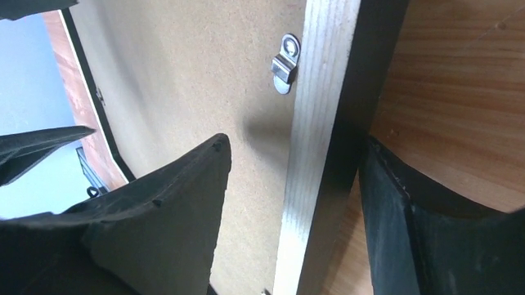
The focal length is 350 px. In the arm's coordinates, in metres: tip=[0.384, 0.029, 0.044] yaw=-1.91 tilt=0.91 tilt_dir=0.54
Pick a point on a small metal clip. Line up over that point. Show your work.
Small metal clip: at (284, 62)
Spot straight below the gripper: (338, 121)
Error right in the image ≈ -0.007 m
Error up in the image ≈ 0.034 m
Image right, in the arm's axes = (cos(yaw), sin(yaw)) = (cos(-1.91), sin(-1.91)) = (-0.333, -0.943)
Image up, in the arm's axes = (-sin(yaw), cos(yaw)) = (0.943, -0.333)
Move = error right × image right + error up × image up = -0.007 × (-0.333, -0.943) + 0.034 × (0.943, -0.333) = (0.034, -0.005) m
New position = tip + move = (0.384, 0.029) + (0.034, -0.005) = (0.418, 0.024) m
Distance to move = √(0.034² + (-0.005)²) = 0.034 m
Already lined up (within 0.02 m)? 0.034 ≥ 0.02, so no
